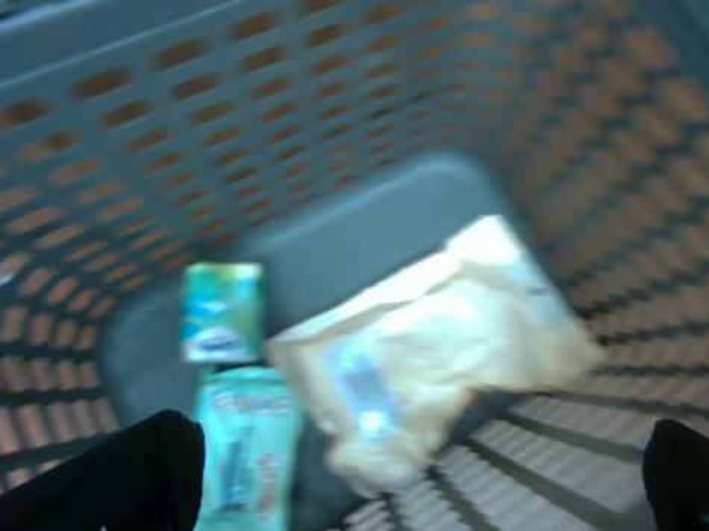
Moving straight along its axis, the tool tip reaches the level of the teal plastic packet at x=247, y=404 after 20.9 cm.
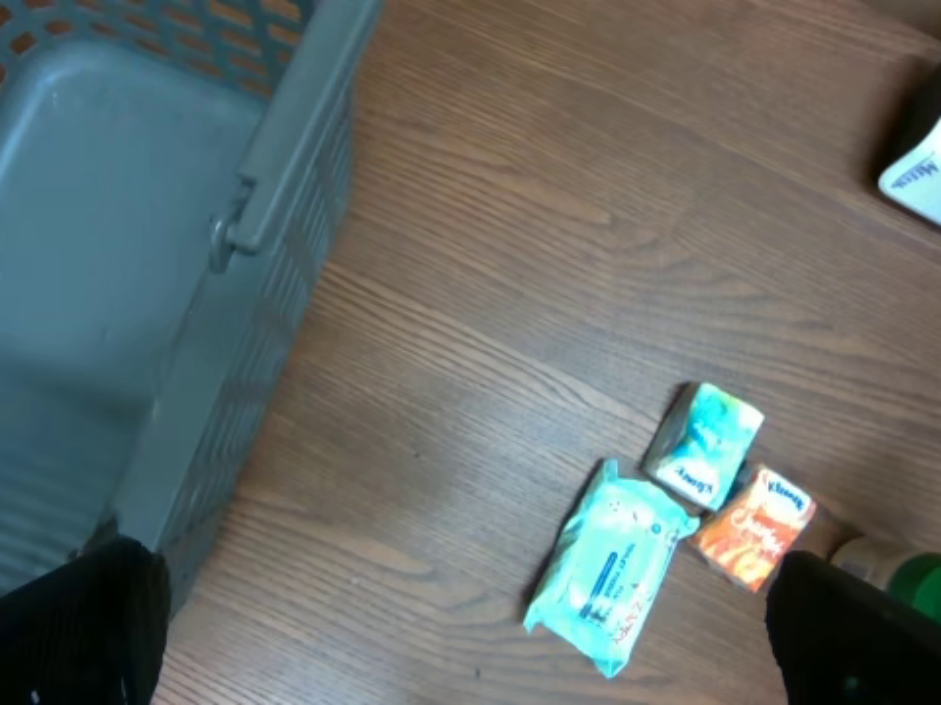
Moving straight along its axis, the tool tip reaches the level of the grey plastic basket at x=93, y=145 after 37.0 cm.
